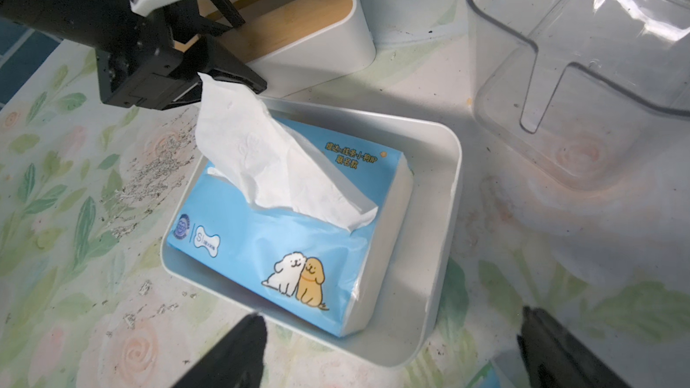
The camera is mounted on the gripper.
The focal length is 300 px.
Could you work out how far sideways the hand needs to shift to line up with the wooden lid at (288, 19) in m? left by 0.078 metres
Looking at the gripper, is the tissue pack at (280, 246) off to its left or its right? left
How far away from the viewer does the tissue pack at (280, 246) sit in m? 0.170 metres
In the gripper frame, what's the up/down move from the current aim to the wooden lid at (288, 19) in m? up by 0.073 metres
